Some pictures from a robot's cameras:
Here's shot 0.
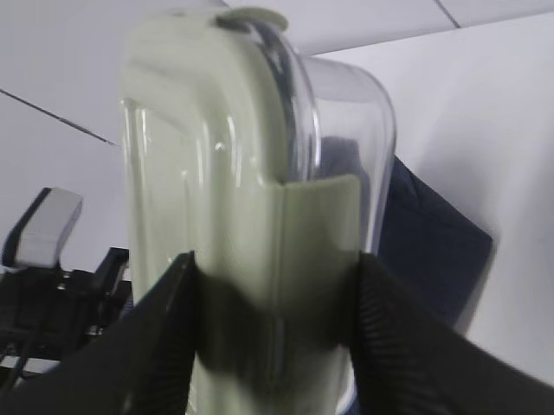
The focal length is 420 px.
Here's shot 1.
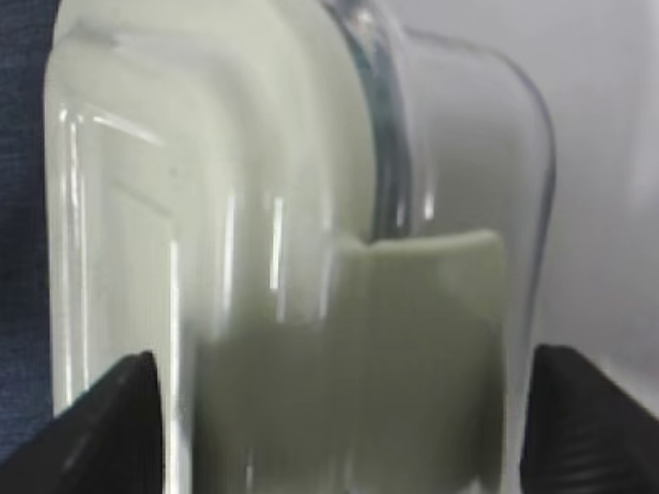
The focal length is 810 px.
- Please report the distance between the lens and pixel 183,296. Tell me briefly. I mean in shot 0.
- Measured from the camera, pixel 183,296 is 93 mm away.
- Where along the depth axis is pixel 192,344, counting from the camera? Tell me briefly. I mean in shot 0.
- The distance between the lens and pixel 192,344 is 99 mm.
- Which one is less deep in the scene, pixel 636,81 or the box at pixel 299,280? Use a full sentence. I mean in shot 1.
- Looking at pixel 636,81 and the box at pixel 299,280, what sits nearer the lens is the box at pixel 299,280.
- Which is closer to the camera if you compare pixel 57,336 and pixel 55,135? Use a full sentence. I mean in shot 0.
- Of pixel 57,336 and pixel 55,135, the shallower in depth is pixel 57,336.
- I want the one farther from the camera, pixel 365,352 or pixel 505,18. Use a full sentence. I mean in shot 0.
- Between pixel 365,352 and pixel 505,18, the object deeper in the scene is pixel 505,18.
